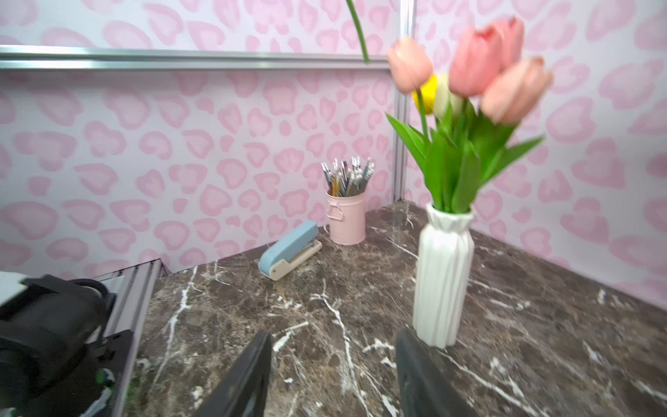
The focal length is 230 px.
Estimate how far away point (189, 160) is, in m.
0.53
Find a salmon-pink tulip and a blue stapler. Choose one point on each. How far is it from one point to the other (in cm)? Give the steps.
Salmon-pink tulip: pixel (510, 97), depth ≈ 16.4 cm
Blue stapler: pixel (297, 246), depth ≈ 49.0 cm
Difference in the image plane ≈ 24.6 cm
Depth difference = 49.0 - 16.4 = 32.6 cm
Distance = √(difference in the image plane² + depth difference²) = √(24.6² + 32.6²) = 40.8 cm
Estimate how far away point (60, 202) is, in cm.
45.0
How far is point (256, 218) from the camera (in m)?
0.64
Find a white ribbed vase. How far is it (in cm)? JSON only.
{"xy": [445, 240], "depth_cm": 26.0}
